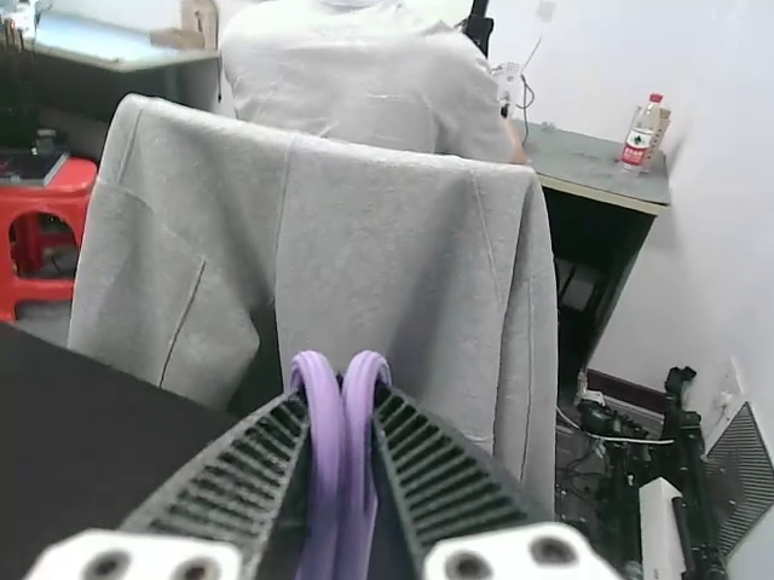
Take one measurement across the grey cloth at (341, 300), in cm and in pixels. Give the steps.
True span ≈ 56.5 cm
Edge pixels: (82, 253), (557, 340)
Apparent span = √((557 - 82)² + (340 - 253)²) = 483 px
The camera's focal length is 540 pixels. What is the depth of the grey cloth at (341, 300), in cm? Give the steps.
Depth = focal length × true span / apparent span = 540 × 56.5 / 483 = 63.2 cm
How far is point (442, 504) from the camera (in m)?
0.09
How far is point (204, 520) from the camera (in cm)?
8.4
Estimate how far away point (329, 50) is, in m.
0.66
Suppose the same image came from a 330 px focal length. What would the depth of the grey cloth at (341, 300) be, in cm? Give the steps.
Depth = focal length × true span / apparent span = 330 × 56.5 / 483 = 38.6 cm
